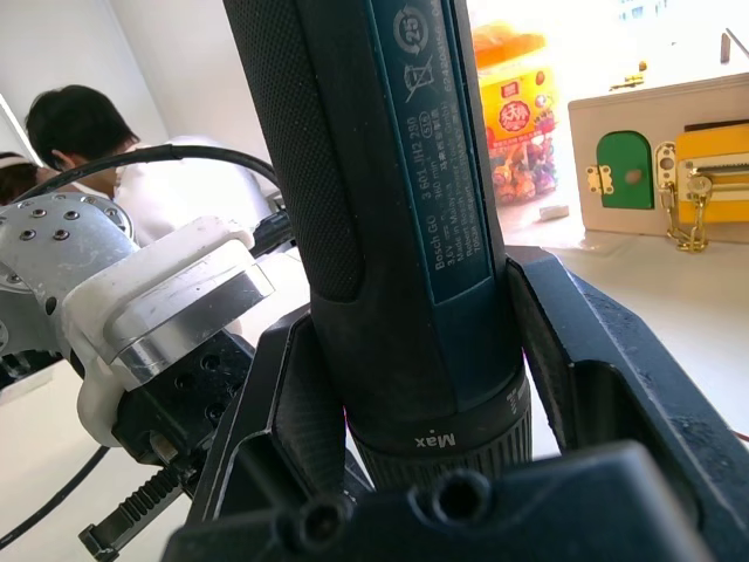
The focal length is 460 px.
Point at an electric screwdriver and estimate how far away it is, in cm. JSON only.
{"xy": [365, 84], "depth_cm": 5.9}
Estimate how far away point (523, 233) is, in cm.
49.3
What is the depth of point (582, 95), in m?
0.410
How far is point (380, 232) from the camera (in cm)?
6.5
